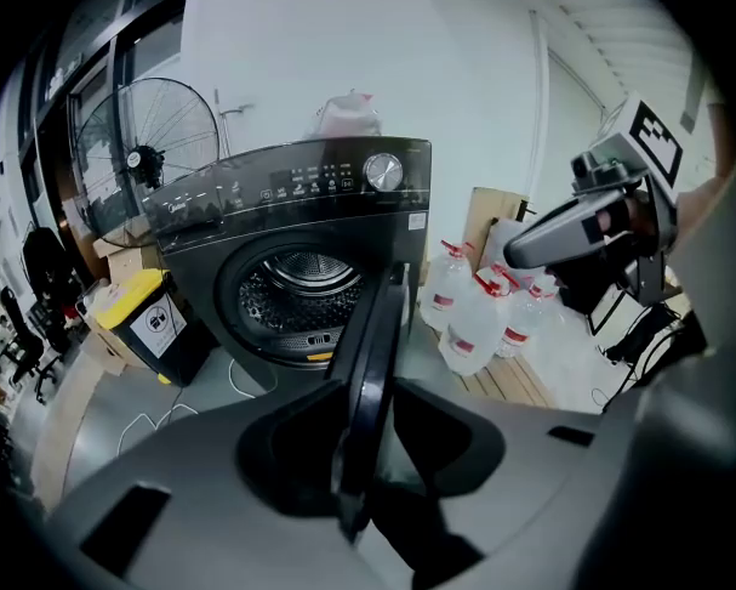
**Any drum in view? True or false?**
True.

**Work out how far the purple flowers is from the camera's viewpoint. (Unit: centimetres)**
Purple flowers not visible.

